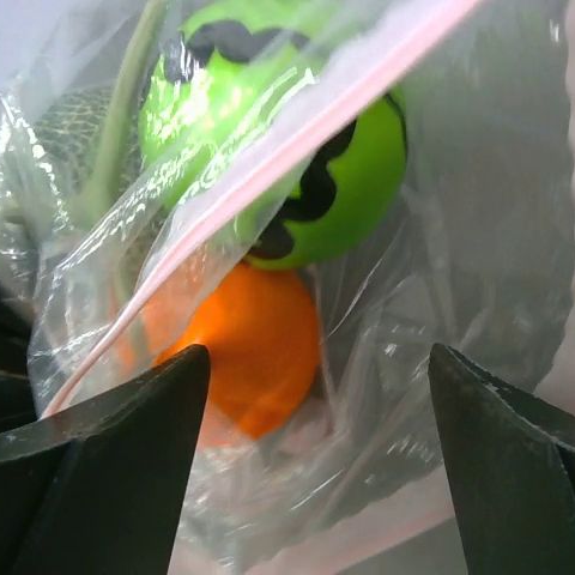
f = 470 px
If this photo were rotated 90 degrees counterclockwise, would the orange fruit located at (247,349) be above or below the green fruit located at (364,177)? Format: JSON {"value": "below"}
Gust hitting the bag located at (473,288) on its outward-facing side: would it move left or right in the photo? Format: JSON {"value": "left"}
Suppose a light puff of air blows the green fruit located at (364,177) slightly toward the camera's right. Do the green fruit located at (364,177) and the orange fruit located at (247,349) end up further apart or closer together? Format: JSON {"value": "further apart"}
